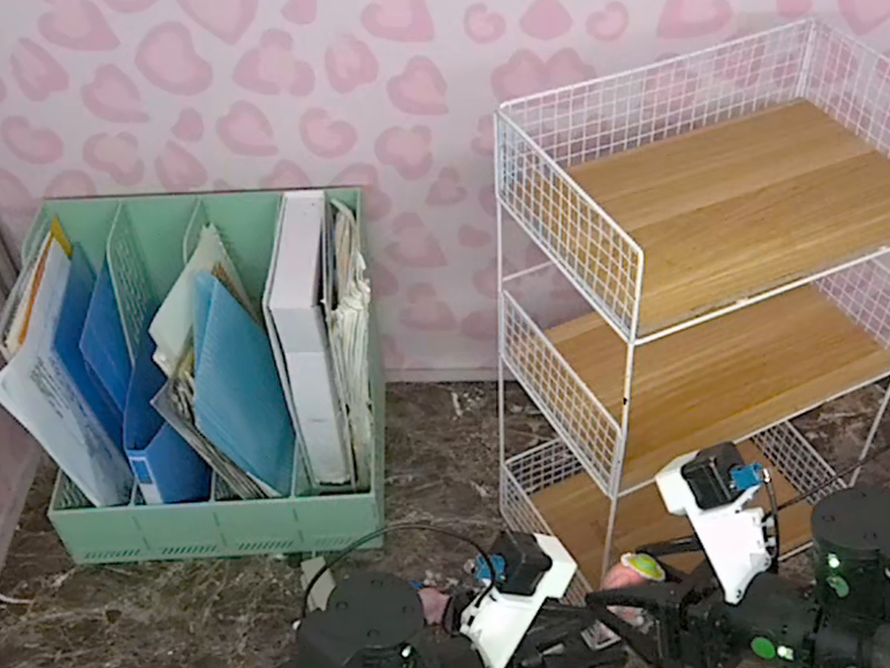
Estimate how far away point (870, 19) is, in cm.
94.6
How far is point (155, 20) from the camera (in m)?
0.94
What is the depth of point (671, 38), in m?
0.95
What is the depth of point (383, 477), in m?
1.14
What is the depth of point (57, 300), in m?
0.99
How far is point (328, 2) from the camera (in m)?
0.93
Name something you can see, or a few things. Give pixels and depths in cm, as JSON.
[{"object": "mint green file organizer", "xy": [244, 524], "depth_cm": 103.1}, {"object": "papers and folders", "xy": [227, 393], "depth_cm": 95.7}]
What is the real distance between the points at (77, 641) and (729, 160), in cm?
76.6
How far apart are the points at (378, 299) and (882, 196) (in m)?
0.60
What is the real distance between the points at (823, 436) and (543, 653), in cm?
65.9
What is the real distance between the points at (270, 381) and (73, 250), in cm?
26.7
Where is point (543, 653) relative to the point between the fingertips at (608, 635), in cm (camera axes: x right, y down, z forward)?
-5.0, 0.1, -6.5
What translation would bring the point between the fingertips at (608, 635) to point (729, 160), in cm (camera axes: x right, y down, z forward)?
11.1, -36.7, 10.4
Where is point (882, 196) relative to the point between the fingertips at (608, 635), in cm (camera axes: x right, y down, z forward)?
22.1, -32.8, 6.8
